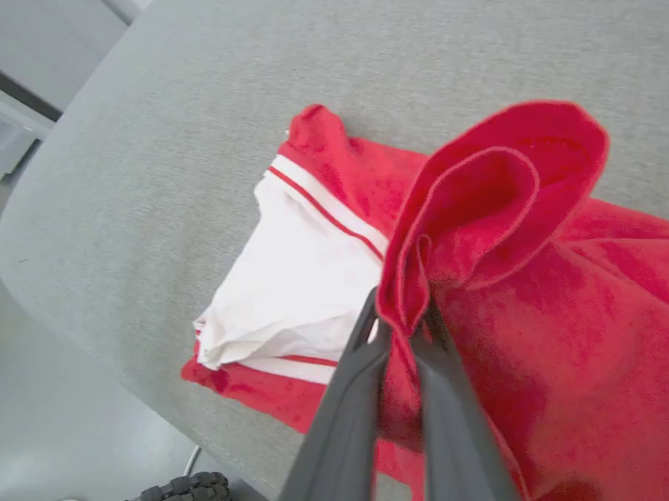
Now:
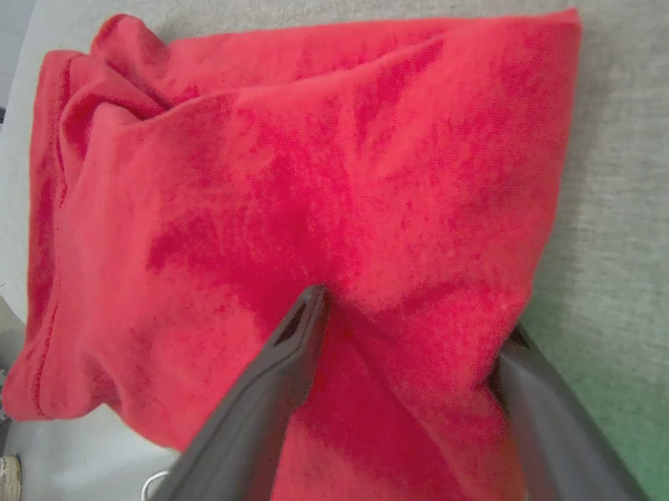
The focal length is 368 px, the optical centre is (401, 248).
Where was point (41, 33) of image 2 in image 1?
[180, 77]
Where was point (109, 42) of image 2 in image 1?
[314, 124]
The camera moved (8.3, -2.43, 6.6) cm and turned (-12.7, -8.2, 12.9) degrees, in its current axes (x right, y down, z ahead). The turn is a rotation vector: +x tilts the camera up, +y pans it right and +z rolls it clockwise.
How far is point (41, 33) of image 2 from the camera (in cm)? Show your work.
Same point in image 1: (180, 77)
Lens distortion: too large to triangulate
Depth by eye ≈ 28.2 cm
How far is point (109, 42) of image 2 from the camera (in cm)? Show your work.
Same point in image 1: (314, 124)
Lens distortion: too large to triangulate
Depth by eye ≈ 15.5 cm
